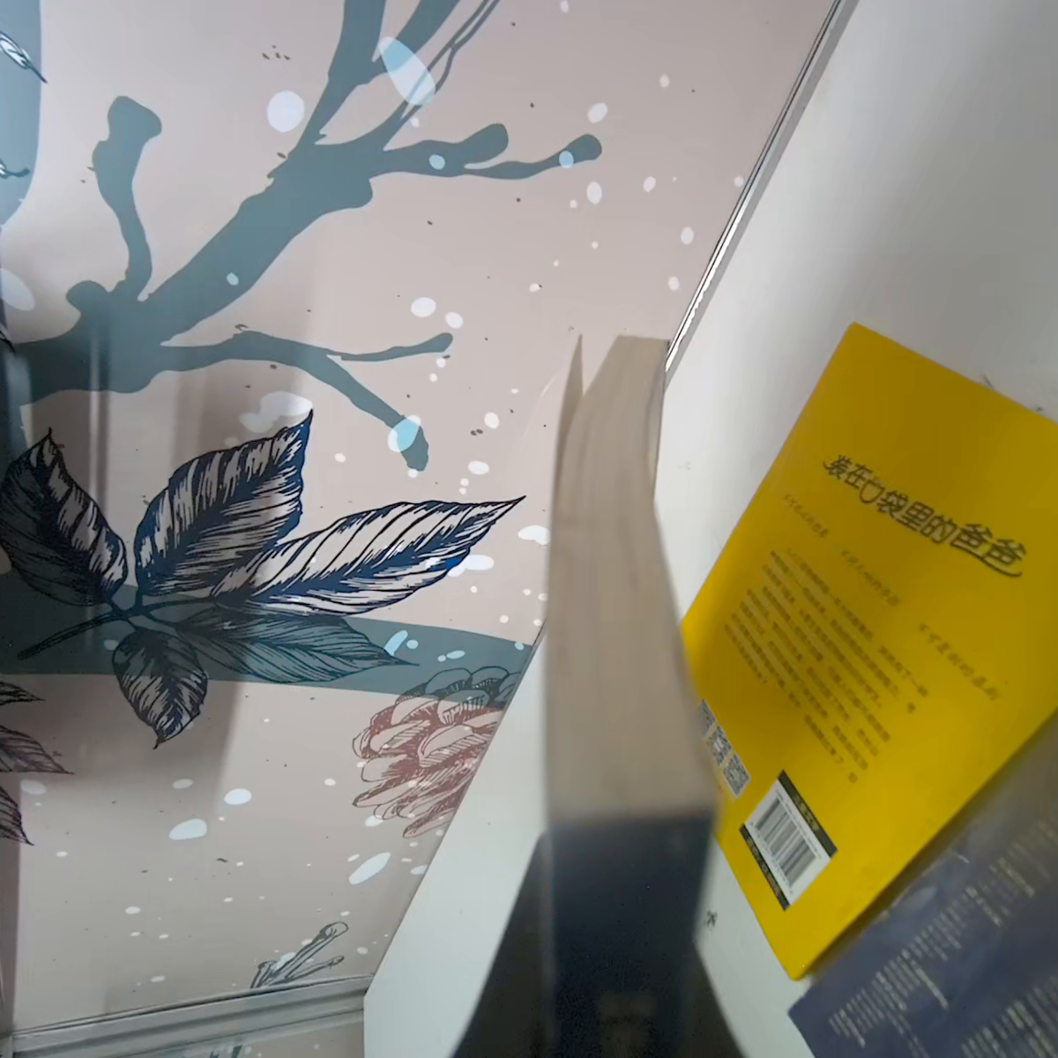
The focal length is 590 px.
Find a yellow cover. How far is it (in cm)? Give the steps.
Location: (949, 553)
Opposite edges: (754, 496), (1017, 750)
Apparent size = √((1017 − 754)² + (750 − 496)²) = 366 px
Physical size ≈ 13.7 cm
Distance from the camera = focal length × physical size ÷ apparent size = 590 × 13.7 ÷ 366 = 22.1 cm
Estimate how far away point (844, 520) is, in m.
0.244
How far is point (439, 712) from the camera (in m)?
0.594
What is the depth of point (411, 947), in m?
0.666
